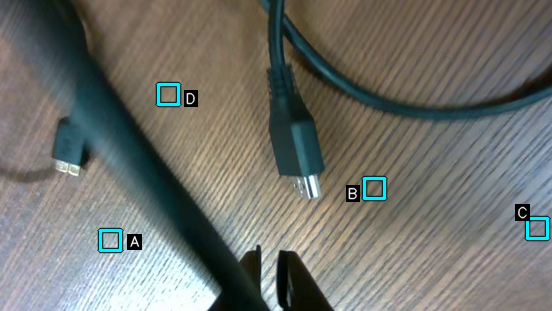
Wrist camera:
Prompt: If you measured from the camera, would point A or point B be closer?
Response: point B

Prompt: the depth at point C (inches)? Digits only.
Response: 4.4

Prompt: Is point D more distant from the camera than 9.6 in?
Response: No

